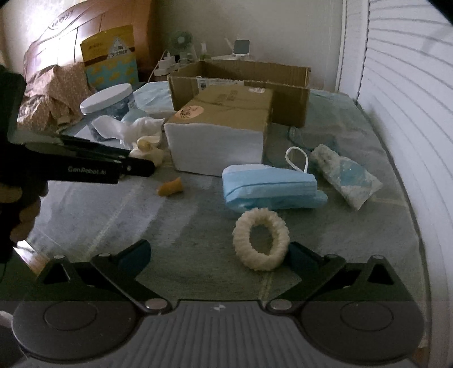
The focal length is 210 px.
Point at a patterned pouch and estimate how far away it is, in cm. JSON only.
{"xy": [345, 175], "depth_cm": 16.9}
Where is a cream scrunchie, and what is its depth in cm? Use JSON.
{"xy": [256, 262], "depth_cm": 13.6}
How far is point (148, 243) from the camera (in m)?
0.129
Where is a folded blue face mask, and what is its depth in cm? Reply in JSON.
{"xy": [269, 187], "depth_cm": 15.5}
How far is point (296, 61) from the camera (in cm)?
79.8
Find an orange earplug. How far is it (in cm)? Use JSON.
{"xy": [171, 188], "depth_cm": 19.9}
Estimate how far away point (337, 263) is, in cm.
7.9
